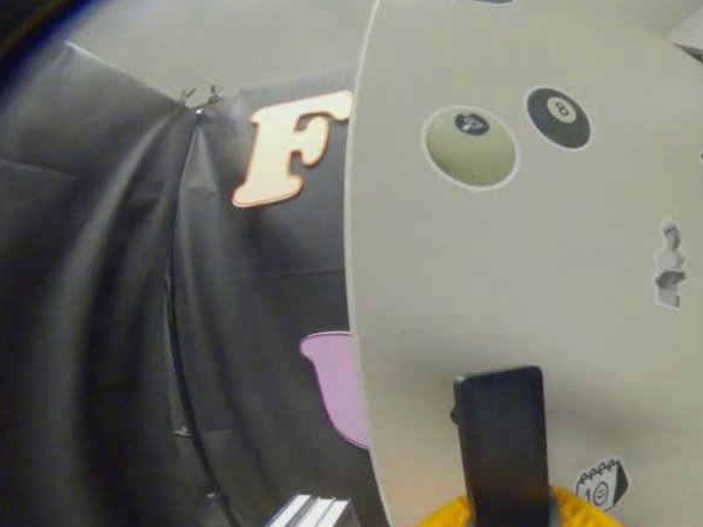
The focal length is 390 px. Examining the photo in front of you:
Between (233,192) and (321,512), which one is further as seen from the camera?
(233,192)

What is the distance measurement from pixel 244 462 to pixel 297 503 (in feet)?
0.681

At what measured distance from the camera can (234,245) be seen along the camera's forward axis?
31.47 inches

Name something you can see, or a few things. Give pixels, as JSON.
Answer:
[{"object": "pale cabinet door", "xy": [559, 287]}, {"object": "tall dark handle", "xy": [503, 491]}]

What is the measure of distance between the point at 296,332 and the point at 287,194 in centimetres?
30.6

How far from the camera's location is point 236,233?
804 millimetres

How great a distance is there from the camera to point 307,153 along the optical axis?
790 mm

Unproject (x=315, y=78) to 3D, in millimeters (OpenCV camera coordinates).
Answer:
(-139, -503, 845)

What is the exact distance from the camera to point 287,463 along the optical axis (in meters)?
0.667

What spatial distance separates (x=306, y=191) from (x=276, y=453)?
0.572 metres

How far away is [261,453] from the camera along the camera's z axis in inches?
26.85

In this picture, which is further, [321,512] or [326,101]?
[326,101]

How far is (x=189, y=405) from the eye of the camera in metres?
0.705

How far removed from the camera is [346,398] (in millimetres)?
669

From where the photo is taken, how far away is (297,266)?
0.748 metres

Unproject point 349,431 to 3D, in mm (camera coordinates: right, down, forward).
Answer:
(-23, 338, 656)

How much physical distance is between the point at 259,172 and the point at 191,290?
0.301 meters
